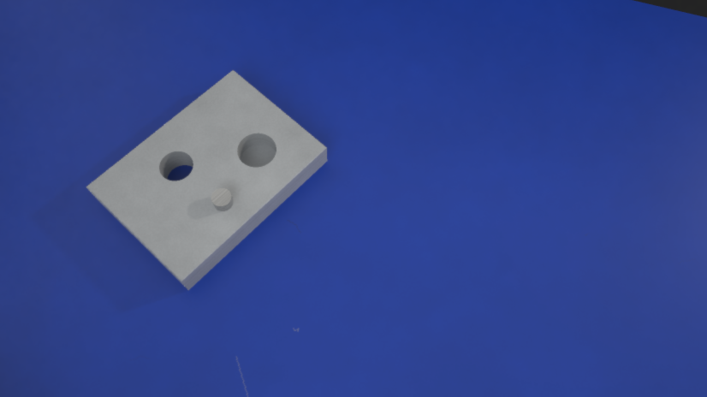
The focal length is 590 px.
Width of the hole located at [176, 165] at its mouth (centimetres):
1.7
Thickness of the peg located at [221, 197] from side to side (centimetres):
1.0
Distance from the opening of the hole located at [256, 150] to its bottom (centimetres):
1.2
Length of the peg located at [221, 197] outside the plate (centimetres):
0.6
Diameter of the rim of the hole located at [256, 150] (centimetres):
2.0
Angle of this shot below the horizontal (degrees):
66
